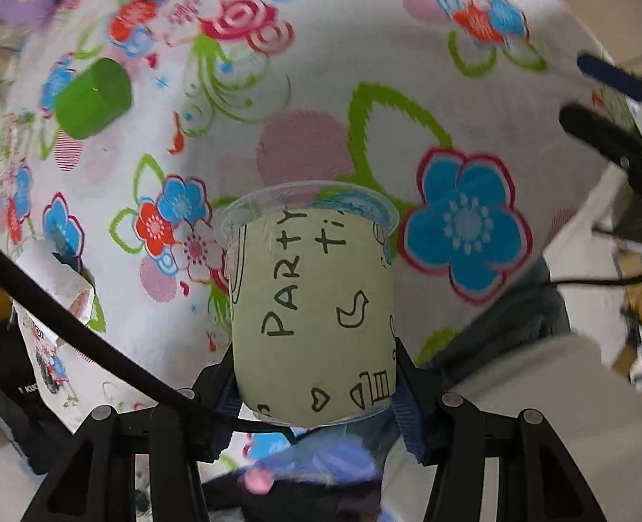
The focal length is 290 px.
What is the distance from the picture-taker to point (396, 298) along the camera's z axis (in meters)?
0.171

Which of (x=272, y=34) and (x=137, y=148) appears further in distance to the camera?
(x=137, y=148)

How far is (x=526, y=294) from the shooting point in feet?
0.998

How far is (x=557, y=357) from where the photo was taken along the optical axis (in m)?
0.243

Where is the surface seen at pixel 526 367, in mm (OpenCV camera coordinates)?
(240, 122, 260)

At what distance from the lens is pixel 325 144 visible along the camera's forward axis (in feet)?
0.520

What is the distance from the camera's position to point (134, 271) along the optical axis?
195 mm

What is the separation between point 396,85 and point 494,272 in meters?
0.128

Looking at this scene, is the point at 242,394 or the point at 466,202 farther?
the point at 466,202

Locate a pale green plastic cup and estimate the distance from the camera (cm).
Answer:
(312, 310), 7.9 cm

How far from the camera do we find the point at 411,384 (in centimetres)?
8.4

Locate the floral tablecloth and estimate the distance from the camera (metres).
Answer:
[312, 135], 0.158 metres

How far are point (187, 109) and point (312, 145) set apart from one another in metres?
0.092

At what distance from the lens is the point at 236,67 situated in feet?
0.504

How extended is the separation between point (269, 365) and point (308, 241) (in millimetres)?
38

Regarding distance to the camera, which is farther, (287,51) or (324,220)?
(287,51)

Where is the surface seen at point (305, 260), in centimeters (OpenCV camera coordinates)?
(-0.4, 0.0, 8.3)

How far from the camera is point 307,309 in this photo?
79 mm

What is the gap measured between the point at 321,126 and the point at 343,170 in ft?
0.097
